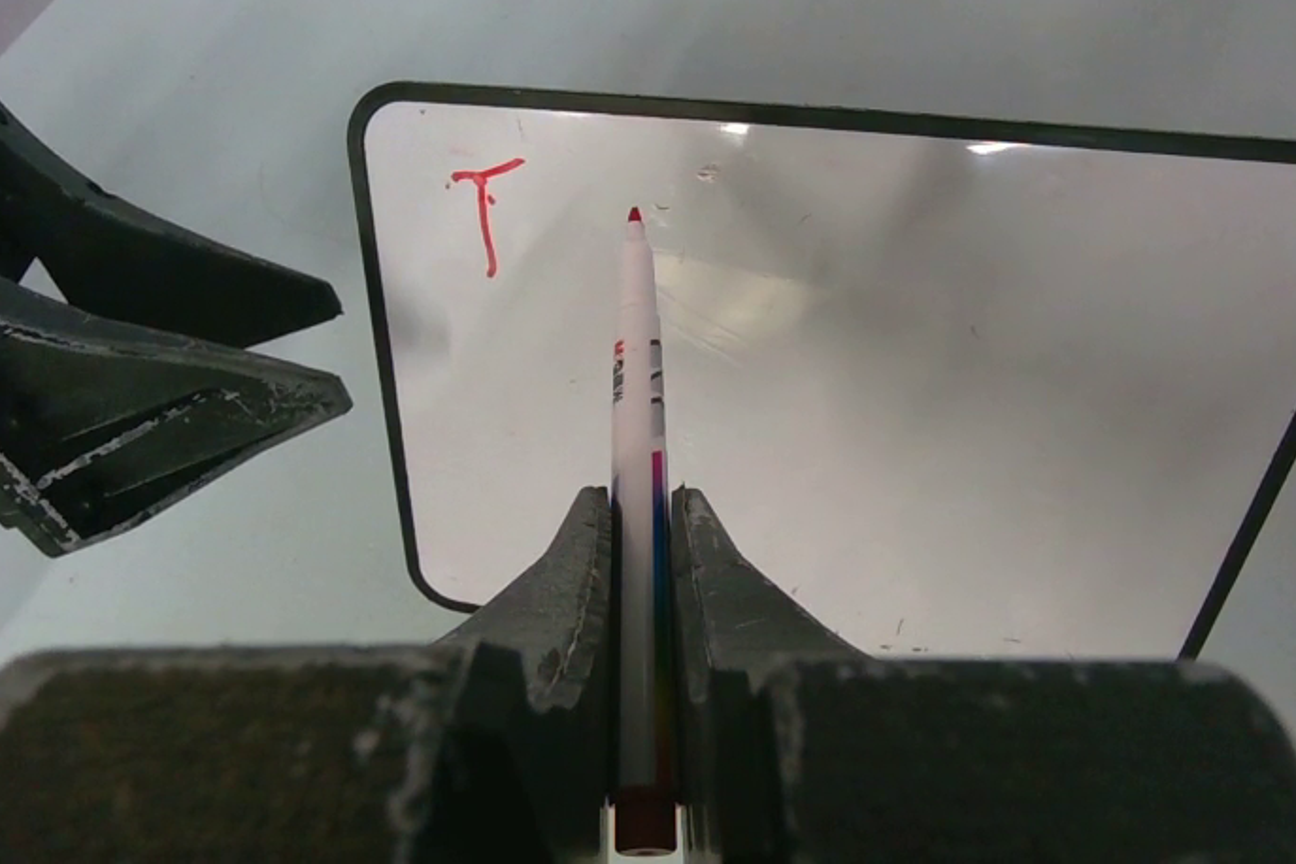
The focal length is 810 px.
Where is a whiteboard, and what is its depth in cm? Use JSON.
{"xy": [1000, 327], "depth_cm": 24.6}
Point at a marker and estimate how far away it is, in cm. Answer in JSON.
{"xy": [640, 514], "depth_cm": 12.8}
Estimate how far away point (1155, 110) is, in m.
0.420
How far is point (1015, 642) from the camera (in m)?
0.297
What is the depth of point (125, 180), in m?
0.483
